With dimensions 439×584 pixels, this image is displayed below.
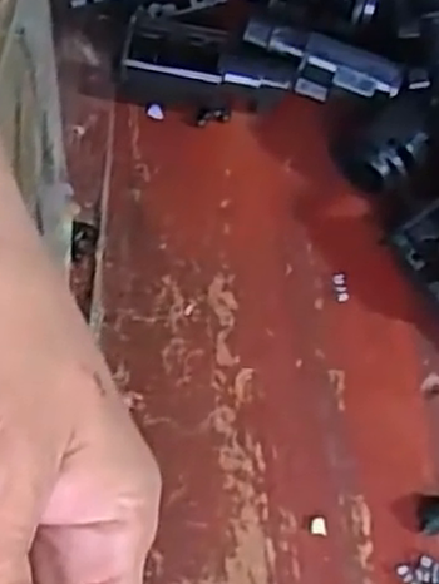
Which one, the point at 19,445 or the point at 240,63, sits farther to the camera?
the point at 240,63

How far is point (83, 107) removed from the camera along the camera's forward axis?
0.922 ft

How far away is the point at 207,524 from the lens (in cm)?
25.5

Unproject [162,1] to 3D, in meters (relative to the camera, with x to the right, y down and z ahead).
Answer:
(-0.018, -0.093, 0.283)

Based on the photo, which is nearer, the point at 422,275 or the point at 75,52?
the point at 422,275

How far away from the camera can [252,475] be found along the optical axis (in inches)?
10.20

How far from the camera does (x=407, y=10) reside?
0.256 metres

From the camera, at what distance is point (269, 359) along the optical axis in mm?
267

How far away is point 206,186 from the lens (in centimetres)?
27.9

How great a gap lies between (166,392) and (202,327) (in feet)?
0.071

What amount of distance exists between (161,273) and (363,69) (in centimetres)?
8.6

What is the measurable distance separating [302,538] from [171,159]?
0.383 feet

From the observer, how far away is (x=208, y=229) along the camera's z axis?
0.276 metres

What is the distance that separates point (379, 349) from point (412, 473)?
35mm

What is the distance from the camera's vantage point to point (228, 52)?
0.904 feet

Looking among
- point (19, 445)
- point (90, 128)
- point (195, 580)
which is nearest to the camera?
point (19, 445)

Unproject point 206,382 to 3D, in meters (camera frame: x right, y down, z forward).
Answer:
(-0.004, 0.026, 0.264)

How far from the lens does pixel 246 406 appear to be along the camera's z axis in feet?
0.868

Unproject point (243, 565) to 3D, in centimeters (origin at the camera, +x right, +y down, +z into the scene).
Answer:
(0.7, 7.3, 25.4)

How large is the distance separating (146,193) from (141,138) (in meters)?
0.019

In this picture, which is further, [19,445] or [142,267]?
[142,267]

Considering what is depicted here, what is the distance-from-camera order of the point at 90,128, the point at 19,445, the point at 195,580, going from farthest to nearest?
the point at 90,128, the point at 195,580, the point at 19,445

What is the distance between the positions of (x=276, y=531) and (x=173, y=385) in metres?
0.048
